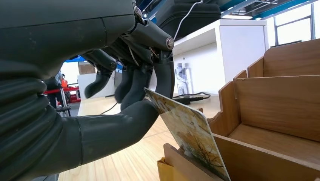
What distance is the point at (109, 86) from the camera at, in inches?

about 63.2 in

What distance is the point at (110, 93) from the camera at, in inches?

about 63.1 in

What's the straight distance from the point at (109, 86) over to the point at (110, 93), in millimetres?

about 63 mm

